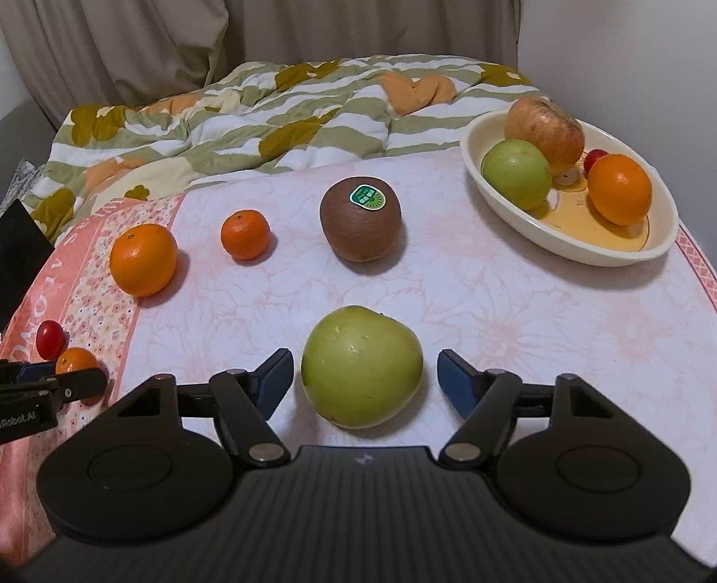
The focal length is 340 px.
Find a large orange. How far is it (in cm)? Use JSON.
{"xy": [143, 258], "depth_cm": 19.6}
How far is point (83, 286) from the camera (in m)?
0.235
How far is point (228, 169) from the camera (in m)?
0.643
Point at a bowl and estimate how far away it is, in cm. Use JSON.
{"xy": [484, 132], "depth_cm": 26.4}
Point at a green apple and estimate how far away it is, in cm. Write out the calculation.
Location: (362, 363)
Edge pixels: (304, 347), (415, 392)
Size in pixels = √((415 - 304)² + (392 - 347)²) = 120 px
Actual size ≈ 4.7 cm
Distance from the camera = focal length × actual size / size in pixels = 340 × 4.7 / 120 = 13.3 cm
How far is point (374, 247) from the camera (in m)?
0.199
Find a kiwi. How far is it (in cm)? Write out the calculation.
Location: (359, 211)
Edge pixels: (322, 228), (400, 209)
Size in pixels = √((400 - 322)² + (228 - 209)²) = 80 px
Actual size ≈ 5.0 cm
Distance from the camera = focal length × actual size / size in pixels = 340 × 5.0 / 80 = 21.2 cm
